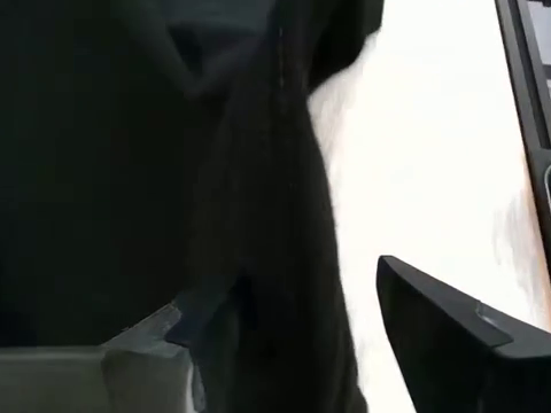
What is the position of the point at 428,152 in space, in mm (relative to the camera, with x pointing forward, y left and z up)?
(200, -83, 30)

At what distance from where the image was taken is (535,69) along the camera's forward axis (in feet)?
0.76

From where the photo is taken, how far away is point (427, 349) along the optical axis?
0.08 metres

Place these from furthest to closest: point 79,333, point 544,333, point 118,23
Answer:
1. point 118,23
2. point 79,333
3. point 544,333

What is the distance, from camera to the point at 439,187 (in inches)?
7.56

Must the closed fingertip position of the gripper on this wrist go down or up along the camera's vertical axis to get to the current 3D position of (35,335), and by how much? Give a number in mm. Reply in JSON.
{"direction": "down", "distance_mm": 33}

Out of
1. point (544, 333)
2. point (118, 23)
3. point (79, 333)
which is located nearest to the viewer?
point (544, 333)

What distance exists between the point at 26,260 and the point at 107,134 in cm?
7.0

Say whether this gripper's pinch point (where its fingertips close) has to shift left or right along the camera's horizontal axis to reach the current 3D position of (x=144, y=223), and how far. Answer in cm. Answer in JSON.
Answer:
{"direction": "left", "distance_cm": 7.2}

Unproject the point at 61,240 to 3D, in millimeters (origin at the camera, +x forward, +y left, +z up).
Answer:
(169, 97, -15)

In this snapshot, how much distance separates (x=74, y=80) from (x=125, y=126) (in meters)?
0.04

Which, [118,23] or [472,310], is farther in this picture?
[118,23]

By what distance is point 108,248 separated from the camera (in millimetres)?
168

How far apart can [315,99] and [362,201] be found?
6.6 cm

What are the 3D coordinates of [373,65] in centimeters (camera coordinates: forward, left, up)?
(22.2, -5.9, 8.4)

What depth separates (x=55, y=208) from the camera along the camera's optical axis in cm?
17.4

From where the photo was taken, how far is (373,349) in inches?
6.24

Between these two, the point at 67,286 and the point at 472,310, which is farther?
the point at 67,286

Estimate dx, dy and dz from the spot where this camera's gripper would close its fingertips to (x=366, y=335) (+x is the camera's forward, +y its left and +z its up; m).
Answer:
(0.051, -0.029, -0.036)

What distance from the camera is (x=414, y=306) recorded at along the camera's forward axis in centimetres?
8.1

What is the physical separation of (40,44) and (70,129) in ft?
0.19

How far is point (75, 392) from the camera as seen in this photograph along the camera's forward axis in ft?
0.12

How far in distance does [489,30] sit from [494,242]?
151mm

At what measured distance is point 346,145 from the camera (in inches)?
7.82

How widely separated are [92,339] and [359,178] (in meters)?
0.14

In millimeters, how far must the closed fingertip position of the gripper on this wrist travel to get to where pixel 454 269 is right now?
99

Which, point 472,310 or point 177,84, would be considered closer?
point 472,310
